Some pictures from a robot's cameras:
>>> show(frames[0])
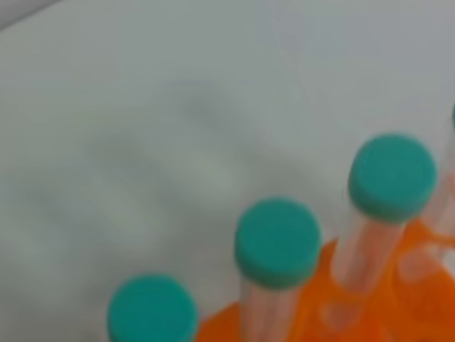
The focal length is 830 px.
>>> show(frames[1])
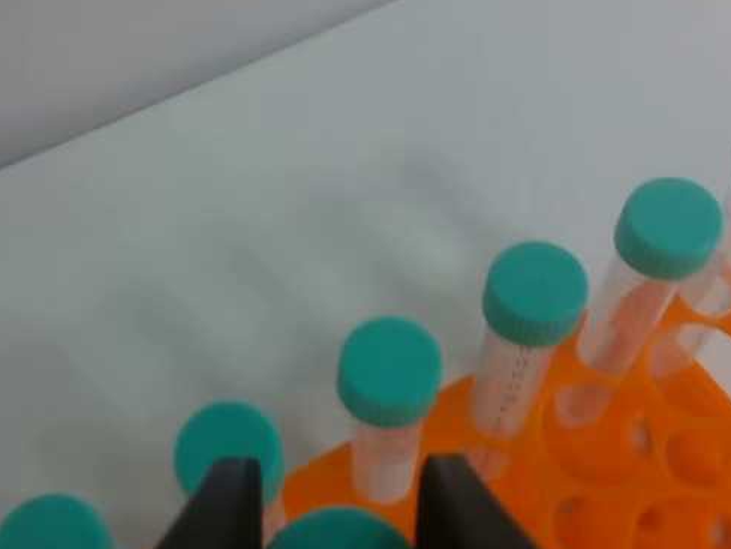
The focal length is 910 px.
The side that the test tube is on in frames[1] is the right.
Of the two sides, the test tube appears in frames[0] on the left.
